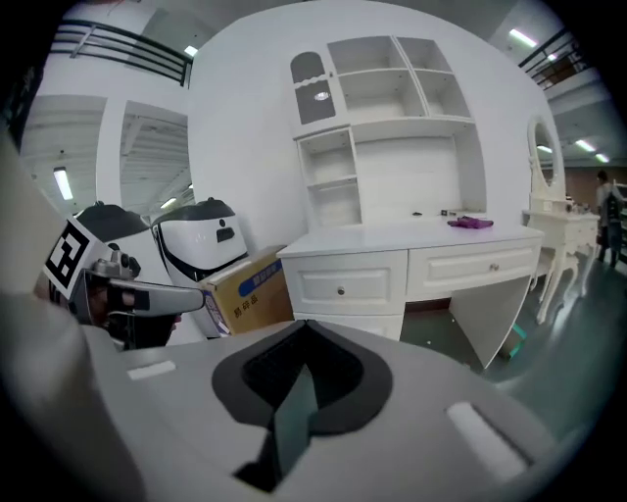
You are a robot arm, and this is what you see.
Can you measure the drawer fronts at (340, 285) to point (322, 212), in cm? Answer: around 63.1cm
Need depth of point (286, 206) from the camera. Report lengths in cm. Answer: around 101.0cm
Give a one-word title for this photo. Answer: Furniture
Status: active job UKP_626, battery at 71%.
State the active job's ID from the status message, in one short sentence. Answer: The active job is UKP_626.
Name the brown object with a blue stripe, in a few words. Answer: A cardboard box
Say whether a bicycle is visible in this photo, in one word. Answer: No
